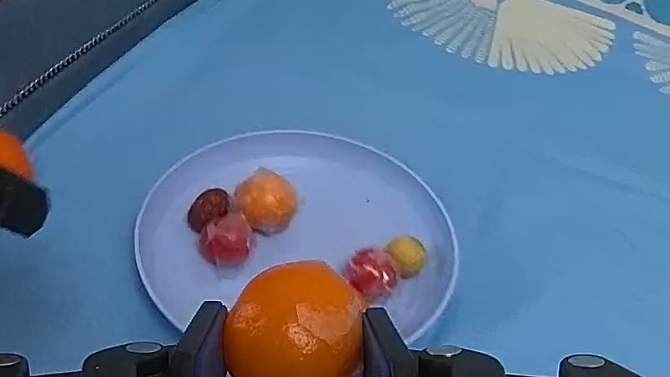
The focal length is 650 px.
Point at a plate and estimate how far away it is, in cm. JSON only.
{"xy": [360, 195], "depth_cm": 45.2}
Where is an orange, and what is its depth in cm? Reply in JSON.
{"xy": [293, 332], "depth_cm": 12.4}
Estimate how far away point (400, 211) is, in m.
0.439
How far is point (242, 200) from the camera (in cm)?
41.3
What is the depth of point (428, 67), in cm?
59.4
